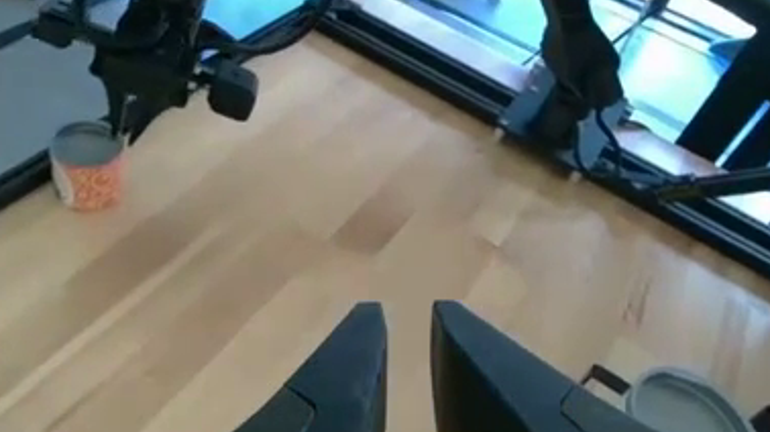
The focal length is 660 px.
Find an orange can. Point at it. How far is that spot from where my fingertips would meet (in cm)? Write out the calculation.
Where the fingertips would meet: at (398, 331), depth ≈ 11.0 cm
Orange can: at (84, 145), depth ≈ 59.6 cm
Ahead = object depth - fingertip depth = 59.6 - 11.0 = 48.6 cm
Right of the fingertips ≈ -23.9 cm
Down from the fingertips ≈ -8.3 cm
Total distance = √(ahead² + right² + down²) = √(48.6² + (-23.9)² + (-8.3)²) = 54.8 cm
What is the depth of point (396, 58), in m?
0.897
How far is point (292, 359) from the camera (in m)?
0.554
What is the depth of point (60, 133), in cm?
59.8
